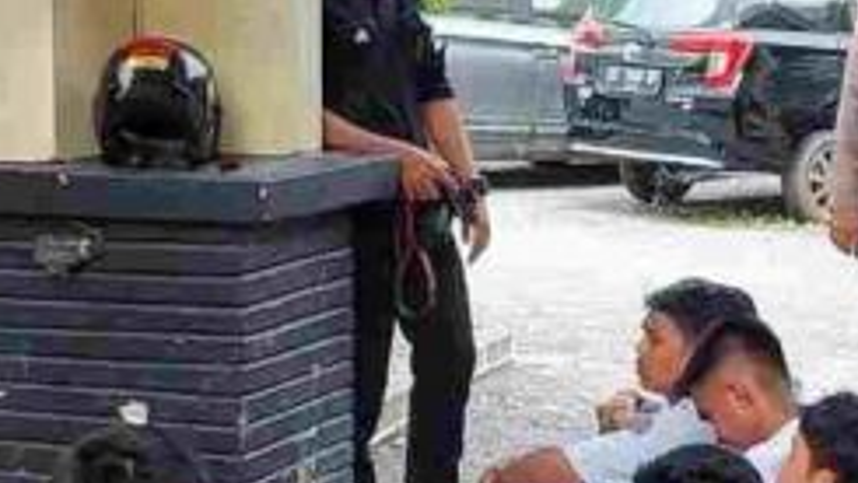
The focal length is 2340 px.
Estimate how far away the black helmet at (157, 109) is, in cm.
491.8
